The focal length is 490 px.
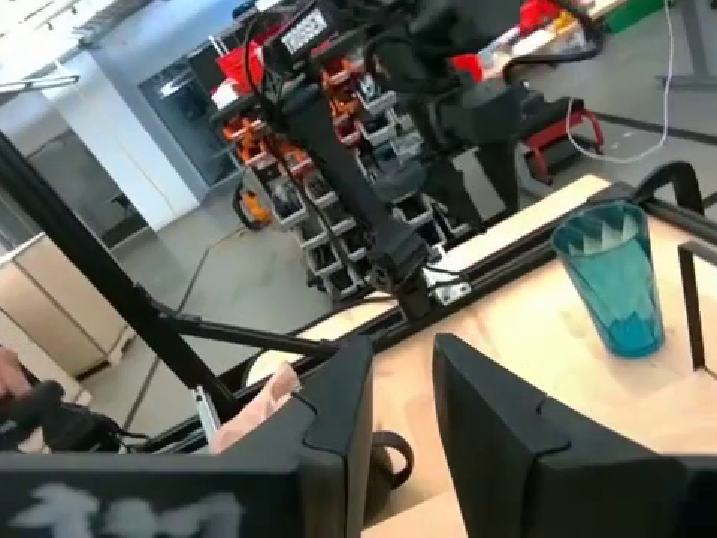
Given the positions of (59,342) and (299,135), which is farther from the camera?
(59,342)

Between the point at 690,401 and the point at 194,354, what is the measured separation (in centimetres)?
63.9

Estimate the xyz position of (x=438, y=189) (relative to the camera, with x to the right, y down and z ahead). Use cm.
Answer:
(7.4, -7.5, 45.4)

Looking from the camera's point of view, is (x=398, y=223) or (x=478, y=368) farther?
(x=398, y=223)

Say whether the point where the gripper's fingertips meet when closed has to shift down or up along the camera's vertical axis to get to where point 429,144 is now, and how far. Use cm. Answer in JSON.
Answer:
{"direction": "up", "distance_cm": 13.8}

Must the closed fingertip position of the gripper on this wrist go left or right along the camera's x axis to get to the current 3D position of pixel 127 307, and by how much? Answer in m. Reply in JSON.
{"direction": "left", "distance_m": 0.343}

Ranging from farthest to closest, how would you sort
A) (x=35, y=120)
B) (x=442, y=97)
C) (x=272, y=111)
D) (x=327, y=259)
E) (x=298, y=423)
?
(x=35, y=120)
(x=327, y=259)
(x=272, y=111)
(x=442, y=97)
(x=298, y=423)

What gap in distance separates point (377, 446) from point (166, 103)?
530.9cm

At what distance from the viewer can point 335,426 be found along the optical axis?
6.5 cm

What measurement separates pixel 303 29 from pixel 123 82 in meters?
5.218

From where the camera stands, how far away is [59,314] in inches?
132.87

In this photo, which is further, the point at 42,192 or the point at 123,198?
the point at 123,198

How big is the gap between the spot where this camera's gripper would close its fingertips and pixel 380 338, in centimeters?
67.0

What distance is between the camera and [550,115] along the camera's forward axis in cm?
259.3

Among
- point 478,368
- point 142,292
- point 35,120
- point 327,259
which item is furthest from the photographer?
point 35,120

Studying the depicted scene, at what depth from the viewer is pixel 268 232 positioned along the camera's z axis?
4447 millimetres

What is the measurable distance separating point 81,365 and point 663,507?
13.433ft

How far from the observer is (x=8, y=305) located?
10.833ft

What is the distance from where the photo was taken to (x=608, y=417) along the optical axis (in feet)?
1.454

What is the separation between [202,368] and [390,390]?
300 millimetres

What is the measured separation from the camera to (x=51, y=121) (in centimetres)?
481.6

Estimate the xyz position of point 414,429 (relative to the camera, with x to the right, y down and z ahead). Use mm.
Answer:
(70, 203, 610)

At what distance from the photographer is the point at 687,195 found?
692 mm

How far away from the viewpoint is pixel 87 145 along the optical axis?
16.283ft

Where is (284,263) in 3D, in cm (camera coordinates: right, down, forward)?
(-55.1, -3.9, 360.6)

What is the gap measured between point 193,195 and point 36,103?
5.582ft

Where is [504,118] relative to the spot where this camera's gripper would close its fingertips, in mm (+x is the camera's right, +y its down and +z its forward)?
(113, -145, 299)
